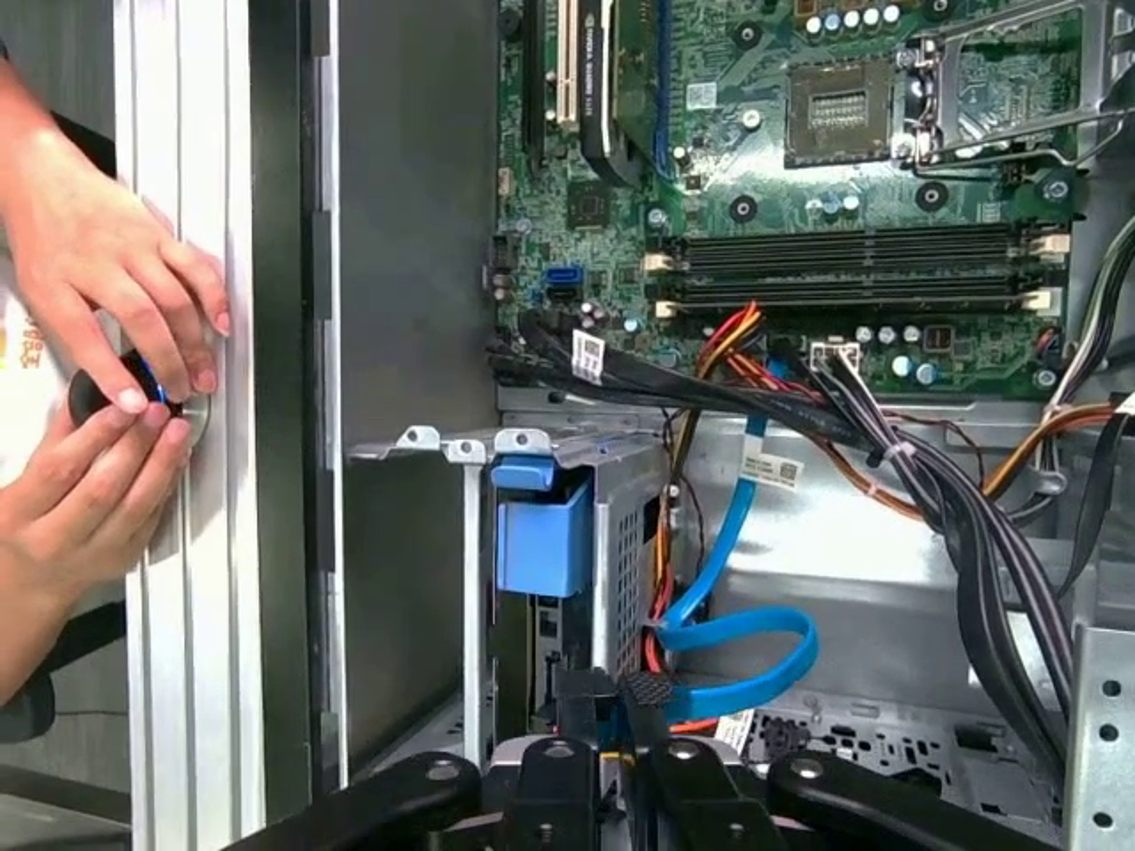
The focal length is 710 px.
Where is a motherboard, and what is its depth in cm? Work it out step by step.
Pixel: (712, 158)
Edges: (496, 191), (1082, 200)
Span in the image = √((1082 − 496)² + (200 − 191)²) = 586 px
Real span ≈ 24.7 cm
Depth = focal length × real span / span in the image = 710 × 24.7 / 586 = 29.9 cm
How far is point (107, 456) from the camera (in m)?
0.40
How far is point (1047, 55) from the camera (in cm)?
26.5
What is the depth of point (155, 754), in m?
0.49
